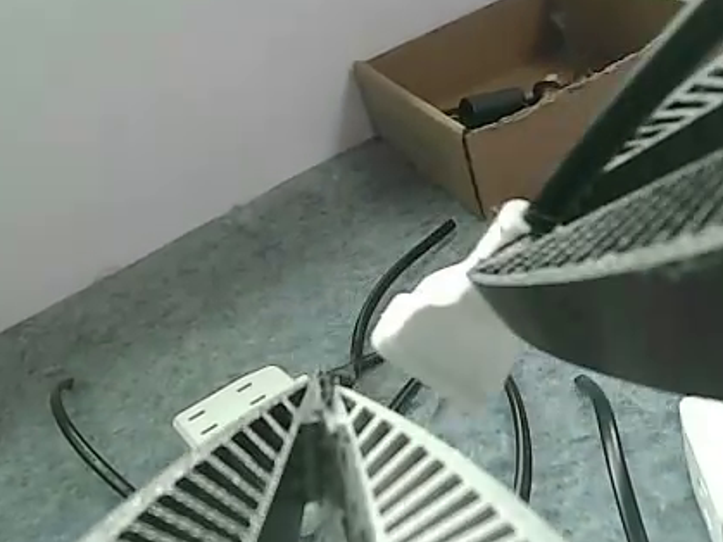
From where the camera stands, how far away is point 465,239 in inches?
15.21

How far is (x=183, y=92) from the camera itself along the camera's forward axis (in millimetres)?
451

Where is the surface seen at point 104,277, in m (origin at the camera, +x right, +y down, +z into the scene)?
(-0.156, 0.004, 0.471)

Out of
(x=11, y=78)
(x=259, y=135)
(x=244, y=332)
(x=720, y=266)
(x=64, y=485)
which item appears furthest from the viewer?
(x=259, y=135)

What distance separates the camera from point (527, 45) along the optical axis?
521 millimetres

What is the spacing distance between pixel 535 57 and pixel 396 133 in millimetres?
125

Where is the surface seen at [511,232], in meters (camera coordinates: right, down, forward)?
(0.023, -0.006, 0.119)

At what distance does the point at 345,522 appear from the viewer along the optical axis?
0.351 feet

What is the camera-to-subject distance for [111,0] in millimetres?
417

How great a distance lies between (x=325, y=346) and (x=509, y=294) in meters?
0.251

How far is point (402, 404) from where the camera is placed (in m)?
0.302

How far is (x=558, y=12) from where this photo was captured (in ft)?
1.699

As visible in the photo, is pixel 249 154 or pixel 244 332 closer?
pixel 244 332

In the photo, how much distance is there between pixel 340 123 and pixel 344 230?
102 millimetres

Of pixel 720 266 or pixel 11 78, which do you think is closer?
pixel 720 266

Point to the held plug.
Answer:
[447,327]

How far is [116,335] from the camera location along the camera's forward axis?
414 millimetres

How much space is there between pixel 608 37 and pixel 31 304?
0.381 metres
